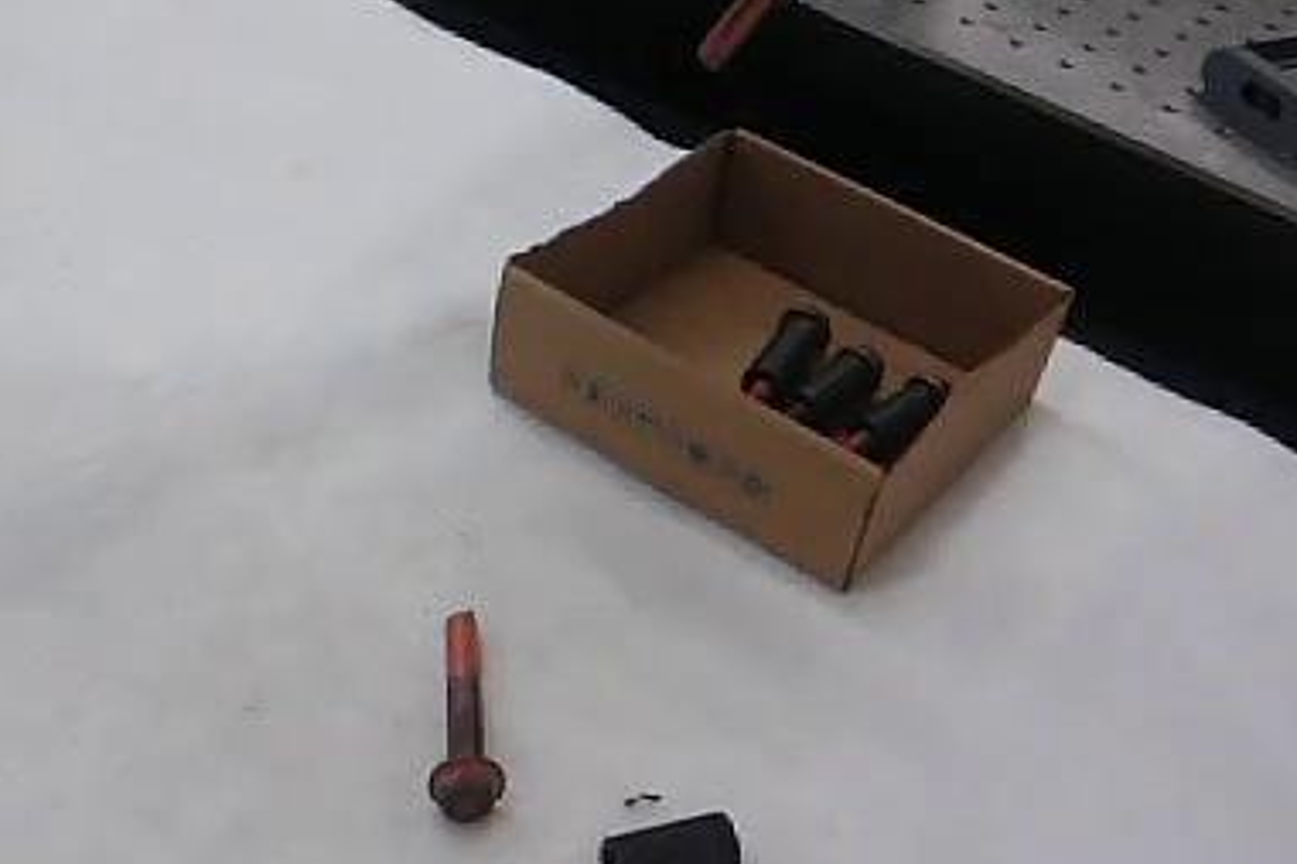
Would a ruler show the cardboard box as wider than 15 inches? Yes or no? -> no
Which would the camera see as farther away: the cardboard box or the loose bolt? -> cardboard box
If you stretched a string from the loose sleeve at pixel (670,852) straight to the cardboard box at pixel (670,401), how long would it be, in inches? -> 6.5
